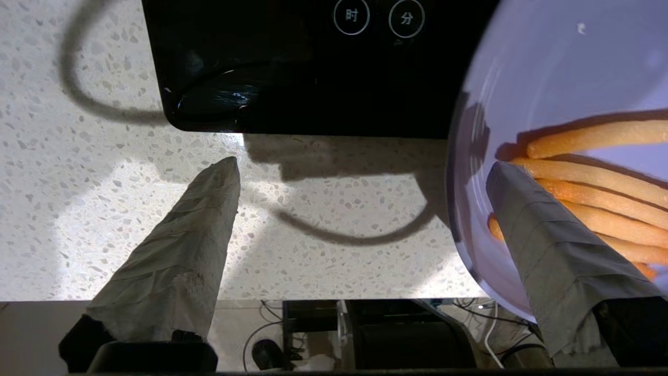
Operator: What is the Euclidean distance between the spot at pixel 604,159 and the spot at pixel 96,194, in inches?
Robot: I'd say 8.9 inches.
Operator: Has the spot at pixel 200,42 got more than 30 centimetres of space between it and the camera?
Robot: No
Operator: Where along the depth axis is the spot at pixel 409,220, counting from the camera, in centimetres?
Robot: Its depth is about 17.2 centimetres.
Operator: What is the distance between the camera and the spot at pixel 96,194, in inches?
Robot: The spot at pixel 96,194 sits about 6.1 inches away.
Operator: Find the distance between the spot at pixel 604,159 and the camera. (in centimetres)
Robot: I'd estimate 14.5 centimetres.
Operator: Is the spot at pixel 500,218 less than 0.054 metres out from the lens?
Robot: No
